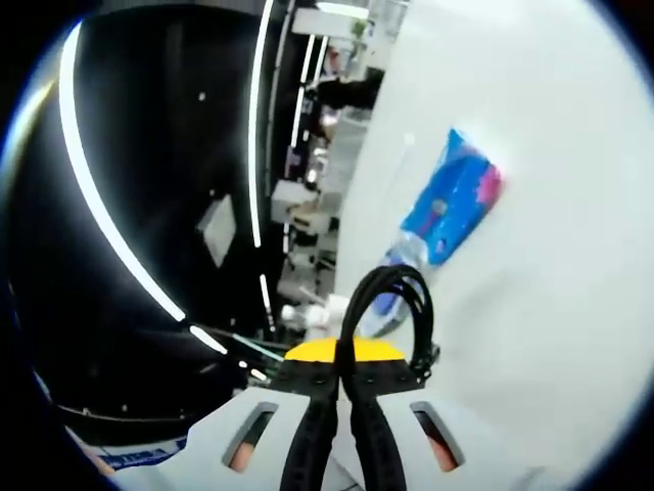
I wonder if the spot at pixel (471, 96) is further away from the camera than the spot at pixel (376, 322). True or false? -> false
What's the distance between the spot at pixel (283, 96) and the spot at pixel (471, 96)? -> around 6.09 m
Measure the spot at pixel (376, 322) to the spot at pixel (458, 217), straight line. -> around 0.22 m
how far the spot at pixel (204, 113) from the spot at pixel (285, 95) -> around 3.29 m
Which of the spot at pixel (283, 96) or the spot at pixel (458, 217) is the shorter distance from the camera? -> the spot at pixel (458, 217)
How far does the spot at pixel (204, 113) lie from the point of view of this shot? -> around 2.27 m
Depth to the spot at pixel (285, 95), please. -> around 4.78 m
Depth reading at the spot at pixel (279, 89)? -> around 4.48 m
